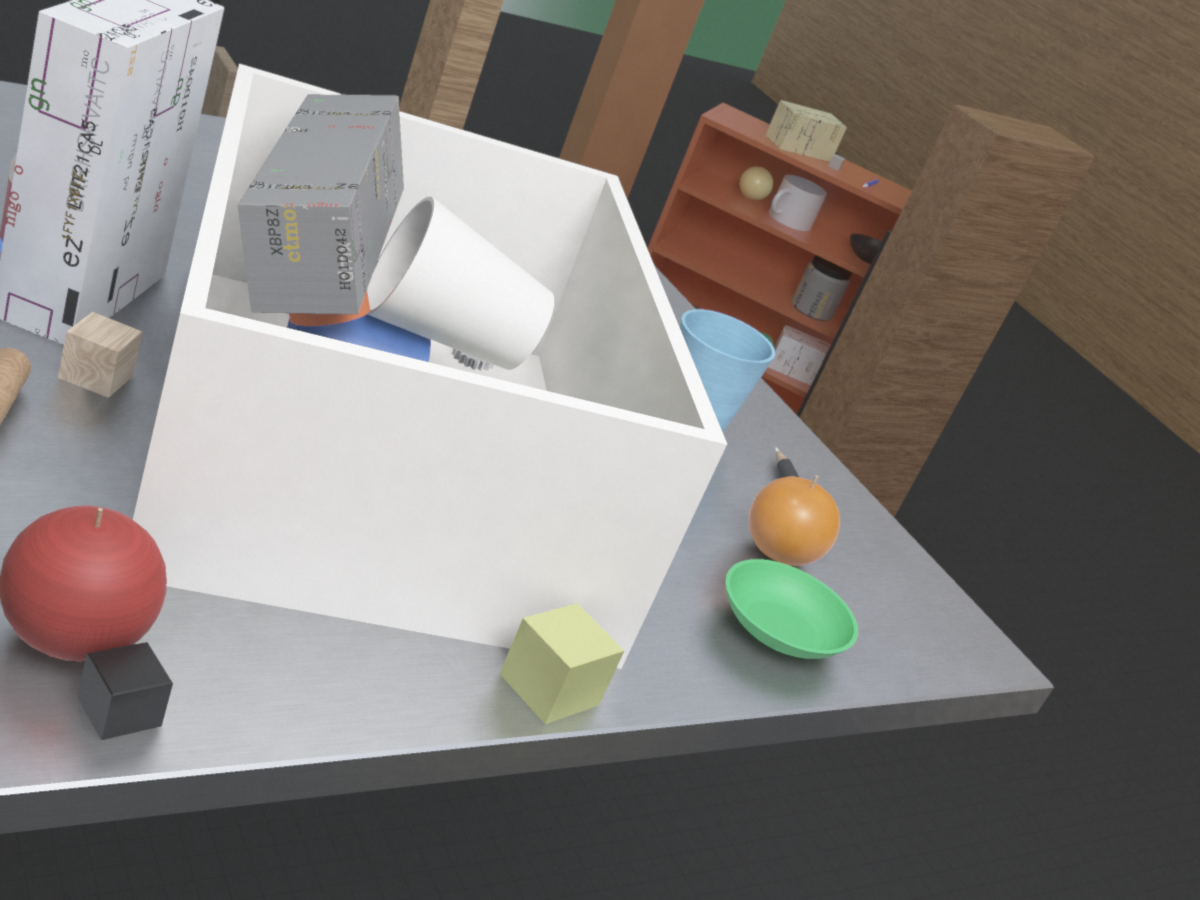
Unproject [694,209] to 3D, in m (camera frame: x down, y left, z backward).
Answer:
(-0.503, -0.198, -2.895)

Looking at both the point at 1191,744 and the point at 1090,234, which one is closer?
the point at 1191,744

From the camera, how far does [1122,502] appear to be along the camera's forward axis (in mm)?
3668

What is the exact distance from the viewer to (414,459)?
751mm

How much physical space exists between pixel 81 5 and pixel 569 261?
0.417m

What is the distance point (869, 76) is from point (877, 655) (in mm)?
5012

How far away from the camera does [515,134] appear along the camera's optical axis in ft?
14.668

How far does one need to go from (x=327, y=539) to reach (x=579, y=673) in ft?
0.523

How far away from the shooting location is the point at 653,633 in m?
0.899

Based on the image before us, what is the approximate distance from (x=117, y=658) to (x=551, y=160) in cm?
56.2

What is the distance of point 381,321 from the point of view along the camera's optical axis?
95.1 cm

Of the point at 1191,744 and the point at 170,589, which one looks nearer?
the point at 170,589

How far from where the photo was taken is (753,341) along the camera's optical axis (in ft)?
3.829

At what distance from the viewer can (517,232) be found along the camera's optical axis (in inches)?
43.67

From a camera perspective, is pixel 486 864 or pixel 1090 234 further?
pixel 1090 234

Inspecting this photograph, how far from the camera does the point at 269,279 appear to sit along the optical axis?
0.836 meters

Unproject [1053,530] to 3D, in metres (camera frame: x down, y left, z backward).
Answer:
(0.196, -1.103, -3.365)
